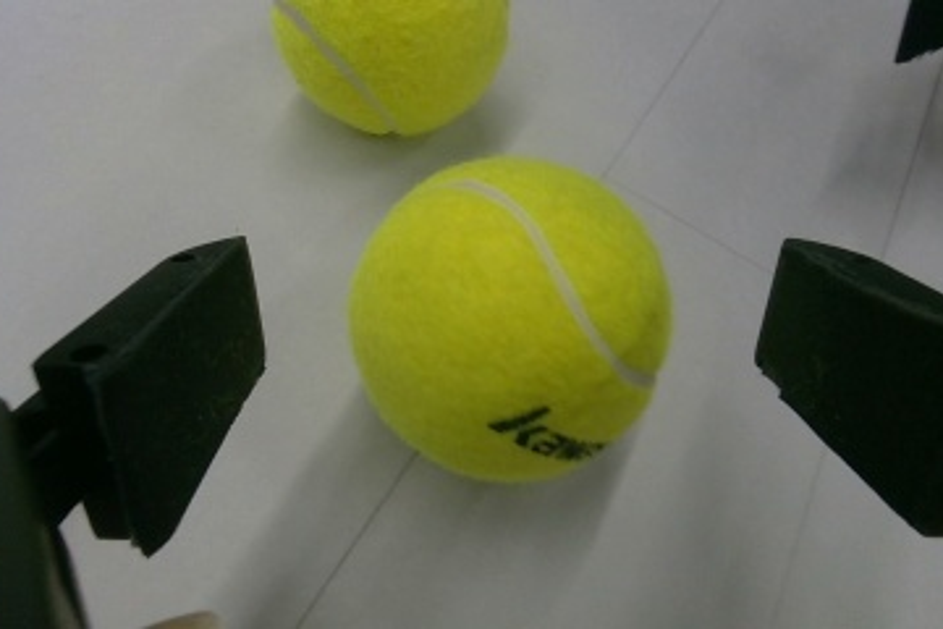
- What does the tennis ball near (509, 297) measure across? Round it. Use a full sentence.
- The tennis ball near (509, 297) measures 6cm across.
- Estimate the camera's range to the tennis ball near (509, 297). Round it. Use a full sentence.
- The tennis ball near (509, 297) has a depth from the camera of 9cm.
